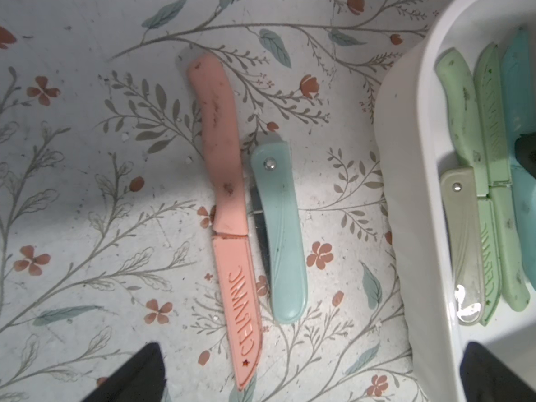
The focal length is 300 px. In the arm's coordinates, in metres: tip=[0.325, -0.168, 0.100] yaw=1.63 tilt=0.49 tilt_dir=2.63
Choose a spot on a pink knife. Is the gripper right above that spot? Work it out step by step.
Pink knife: pixel (222, 159)
Going straight down, the gripper lands at: (273, 275)
Offset right in the picture ≈ -0.025 m
Offset up in the picture ≈ 0.060 m
Picture right, in the arm's axes = (cos(yaw), sin(yaw)) = (cos(1.63), sin(1.63)) = (-0.059, 0.998)
Picture up, in the arm's axes = (-sin(yaw), cos(yaw)) = (-0.998, -0.059)
Move = offset right × picture right + offset up × picture up = -0.025 × (-0.059, 0.998) + 0.060 × (-0.998, -0.059) = (-0.058, -0.028) m
Target = tip + move = (0.325, -0.168) + (-0.058, -0.028) = (0.267, -0.196) m
Distance to move = √((-0.058)² + (-0.028)²) = 0.064 m
Lined up (within 0.02 m)? 0.064 ≥ 0.02, so no
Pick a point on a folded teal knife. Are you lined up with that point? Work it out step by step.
Folded teal knife: pixel (282, 234)
Going straight down, the gripper lands at: (273, 275)
Offset right in the picture ≈ 0.005 m
Offset up in the picture ≈ 0.021 m
Picture right, in the arm's axes = (cos(yaw), sin(yaw)) = (cos(1.63), sin(1.63)) = (-0.059, 0.998)
Picture up, in the arm's axes = (-sin(yaw), cos(yaw)) = (-0.998, -0.059)
Move = offset right × picture right + offset up × picture up = 0.005 × (-0.059, 0.998) + 0.021 × (-0.998, -0.059) = (-0.021, 0.004) m
Target = tip + move = (0.325, -0.168) + (-0.021, 0.004) = (0.304, -0.164) m
Distance to move = √((-0.021)² + 0.004²) = 0.021 m
Lined up (within 0.02 m)? 0.021 ≥ 0.02, so no
